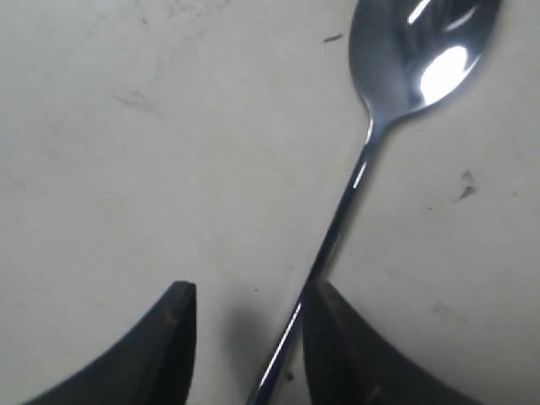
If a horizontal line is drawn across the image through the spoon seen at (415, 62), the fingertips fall below it.
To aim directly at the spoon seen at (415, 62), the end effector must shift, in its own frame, up.
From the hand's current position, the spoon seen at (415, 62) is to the right.
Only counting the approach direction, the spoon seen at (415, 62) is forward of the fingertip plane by 0.8 inches.
